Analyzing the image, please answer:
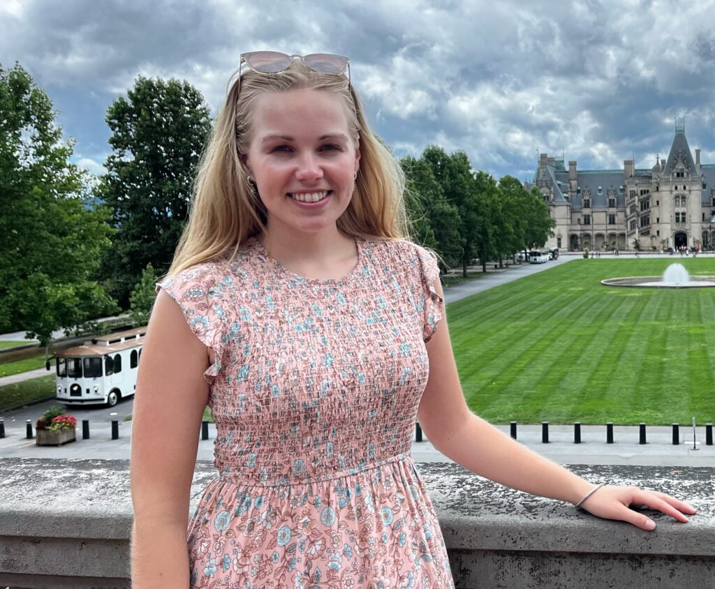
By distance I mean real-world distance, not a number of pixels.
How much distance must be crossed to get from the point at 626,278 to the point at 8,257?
46.1 m

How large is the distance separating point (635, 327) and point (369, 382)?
30.9 meters

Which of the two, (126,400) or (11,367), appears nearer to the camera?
(126,400)

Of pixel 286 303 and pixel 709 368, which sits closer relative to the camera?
pixel 286 303

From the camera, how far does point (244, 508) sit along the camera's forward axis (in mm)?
2092

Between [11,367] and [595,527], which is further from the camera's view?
[11,367]

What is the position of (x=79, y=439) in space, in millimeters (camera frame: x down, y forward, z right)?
(3414, 17406, -6541)

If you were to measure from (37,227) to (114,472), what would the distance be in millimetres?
19776

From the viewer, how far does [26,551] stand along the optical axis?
2.76 metres

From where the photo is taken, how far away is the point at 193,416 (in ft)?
6.78

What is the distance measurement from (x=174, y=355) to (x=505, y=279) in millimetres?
58462

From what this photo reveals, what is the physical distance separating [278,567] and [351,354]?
0.63 m

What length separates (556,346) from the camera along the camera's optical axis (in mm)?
26891

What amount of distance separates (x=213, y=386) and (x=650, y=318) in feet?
112

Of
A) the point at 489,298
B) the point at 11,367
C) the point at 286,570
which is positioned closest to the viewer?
the point at 286,570

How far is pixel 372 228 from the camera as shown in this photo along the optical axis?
2.60m

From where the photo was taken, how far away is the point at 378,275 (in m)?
2.42

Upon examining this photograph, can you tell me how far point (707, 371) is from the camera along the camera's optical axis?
21.7m

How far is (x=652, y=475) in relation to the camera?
3160 millimetres

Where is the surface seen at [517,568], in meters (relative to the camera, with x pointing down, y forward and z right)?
(0.96, 2.59, 0.56)

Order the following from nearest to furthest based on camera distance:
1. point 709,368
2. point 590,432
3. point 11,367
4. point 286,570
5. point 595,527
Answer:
point 286,570 → point 595,527 → point 590,432 → point 709,368 → point 11,367

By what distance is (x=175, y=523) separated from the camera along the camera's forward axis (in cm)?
208

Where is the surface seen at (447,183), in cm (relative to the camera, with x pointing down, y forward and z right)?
(-805, 5338, 648)
